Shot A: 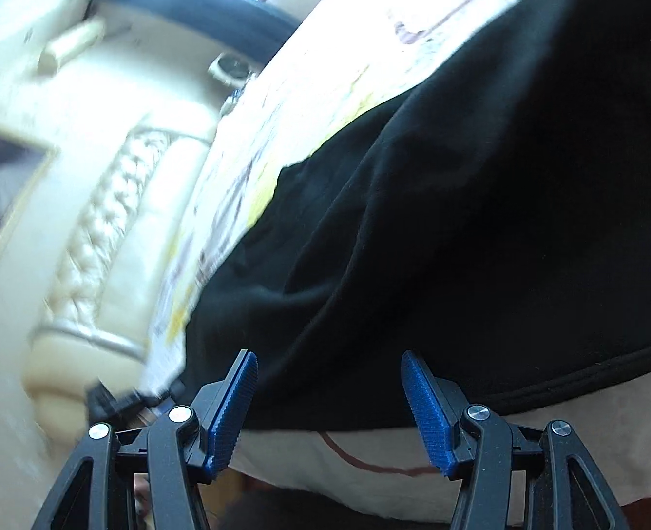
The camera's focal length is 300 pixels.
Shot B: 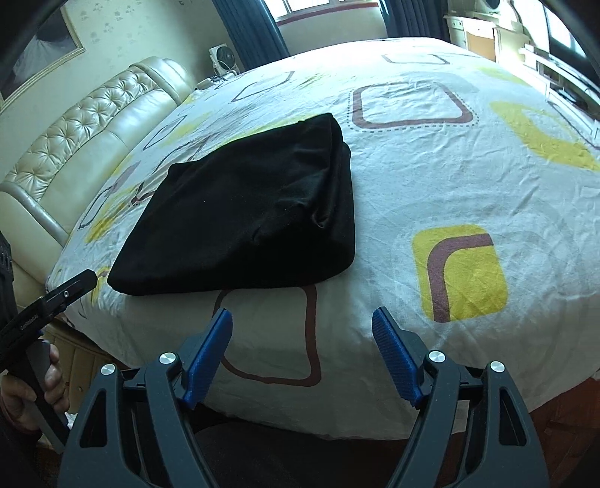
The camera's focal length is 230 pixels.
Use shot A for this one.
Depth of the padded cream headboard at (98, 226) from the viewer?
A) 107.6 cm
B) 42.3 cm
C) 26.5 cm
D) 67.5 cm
A) 107.6 cm
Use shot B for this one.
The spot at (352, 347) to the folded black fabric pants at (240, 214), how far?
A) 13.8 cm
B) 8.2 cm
A) 13.8 cm
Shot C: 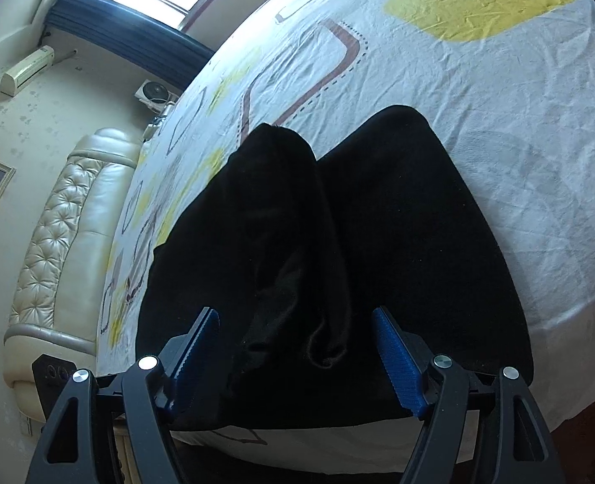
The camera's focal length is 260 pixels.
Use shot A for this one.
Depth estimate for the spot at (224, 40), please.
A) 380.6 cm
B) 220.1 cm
B) 220.1 cm
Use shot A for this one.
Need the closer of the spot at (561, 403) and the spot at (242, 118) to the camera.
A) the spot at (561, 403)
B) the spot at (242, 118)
A) the spot at (561, 403)
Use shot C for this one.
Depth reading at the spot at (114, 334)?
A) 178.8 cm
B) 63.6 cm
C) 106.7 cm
B) 63.6 cm
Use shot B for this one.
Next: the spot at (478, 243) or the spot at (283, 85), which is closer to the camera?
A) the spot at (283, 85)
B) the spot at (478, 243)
B) the spot at (478, 243)
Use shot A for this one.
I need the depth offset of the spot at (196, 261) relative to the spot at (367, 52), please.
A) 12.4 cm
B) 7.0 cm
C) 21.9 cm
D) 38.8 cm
D) 38.8 cm
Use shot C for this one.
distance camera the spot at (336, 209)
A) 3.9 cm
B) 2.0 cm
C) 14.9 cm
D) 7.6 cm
C) 14.9 cm
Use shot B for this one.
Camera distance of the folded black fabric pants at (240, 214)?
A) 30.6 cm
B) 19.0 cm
B) 19.0 cm
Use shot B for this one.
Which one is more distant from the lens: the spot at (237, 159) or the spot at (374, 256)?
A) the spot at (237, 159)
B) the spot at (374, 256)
A) the spot at (237, 159)
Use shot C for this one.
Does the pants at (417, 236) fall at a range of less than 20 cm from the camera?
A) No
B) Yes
B) Yes
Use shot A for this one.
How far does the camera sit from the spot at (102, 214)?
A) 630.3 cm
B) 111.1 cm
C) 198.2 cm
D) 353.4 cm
B) 111.1 cm
